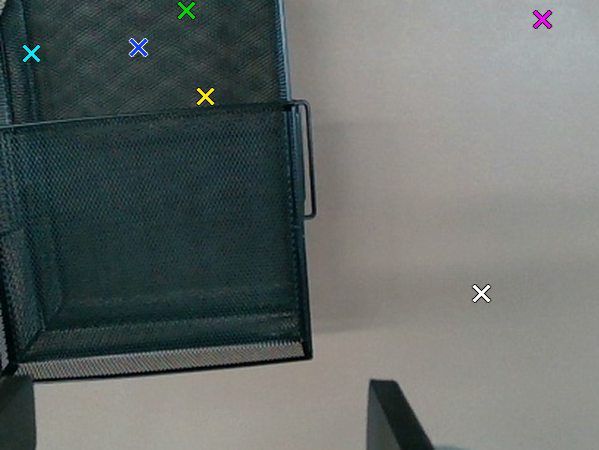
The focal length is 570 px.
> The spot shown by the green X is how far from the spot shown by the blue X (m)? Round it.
0.06 m
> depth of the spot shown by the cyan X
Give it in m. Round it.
0.51 m
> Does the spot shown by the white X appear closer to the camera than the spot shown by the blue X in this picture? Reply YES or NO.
NO
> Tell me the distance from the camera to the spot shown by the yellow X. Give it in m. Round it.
0.54 m
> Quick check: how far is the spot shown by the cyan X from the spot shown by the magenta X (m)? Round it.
0.49 m
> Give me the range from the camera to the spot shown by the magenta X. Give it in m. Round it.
0.56 m
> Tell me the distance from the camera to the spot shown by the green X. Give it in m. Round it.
0.52 m
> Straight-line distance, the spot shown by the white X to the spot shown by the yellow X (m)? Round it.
0.35 m
